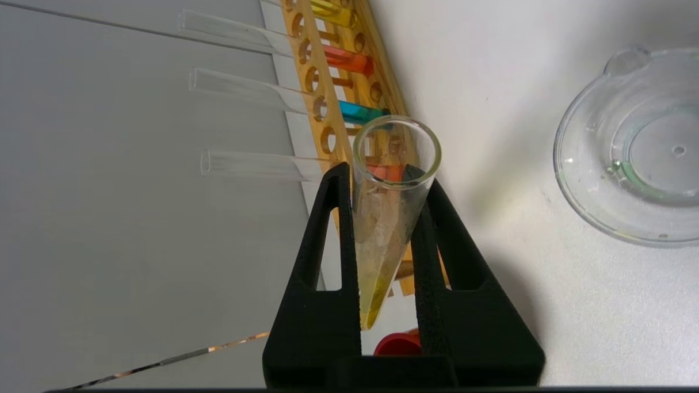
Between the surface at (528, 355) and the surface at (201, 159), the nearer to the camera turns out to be the surface at (528, 355).
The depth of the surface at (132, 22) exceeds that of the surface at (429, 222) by 33.9 centimetres.
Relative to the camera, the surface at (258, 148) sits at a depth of 48.6 centimetres.
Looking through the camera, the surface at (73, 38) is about 40.1 centimetres away.
